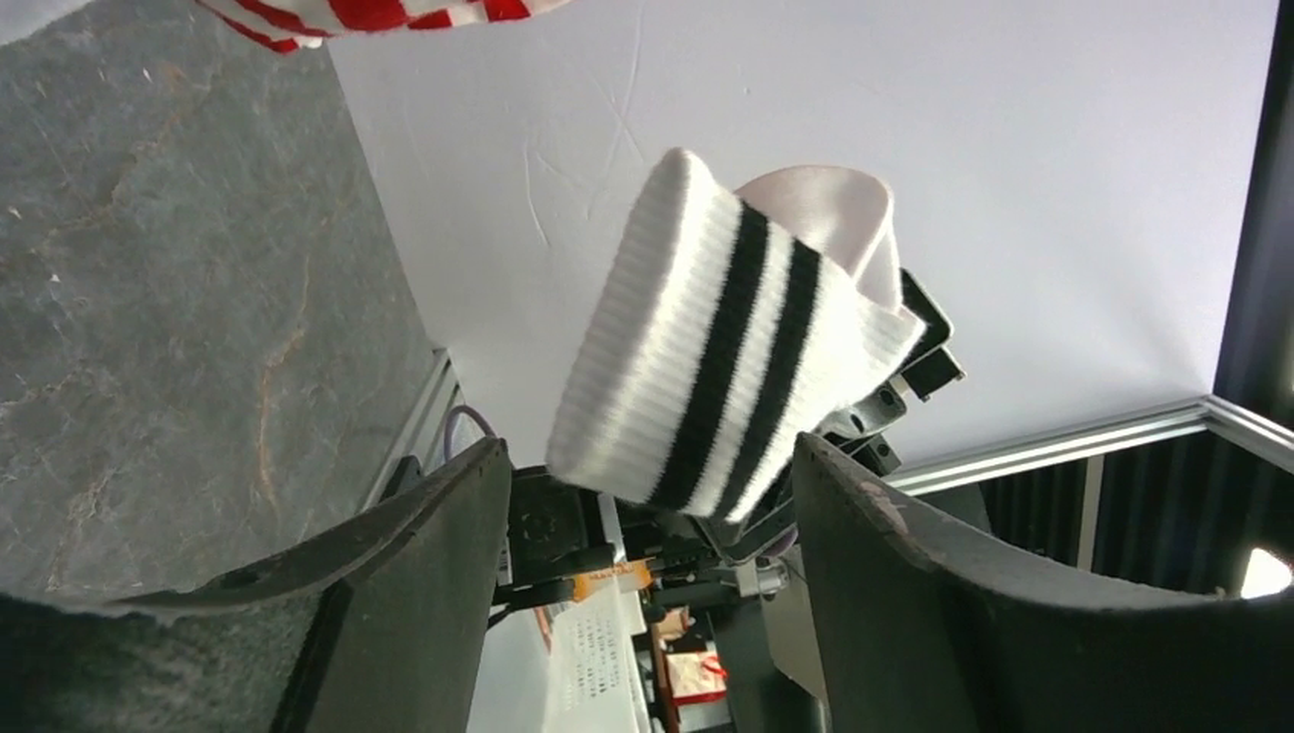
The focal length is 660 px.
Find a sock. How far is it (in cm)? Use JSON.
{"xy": [739, 342], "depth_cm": 14.4}
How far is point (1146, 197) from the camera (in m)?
0.748
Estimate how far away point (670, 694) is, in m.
3.059
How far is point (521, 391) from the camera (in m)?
0.751
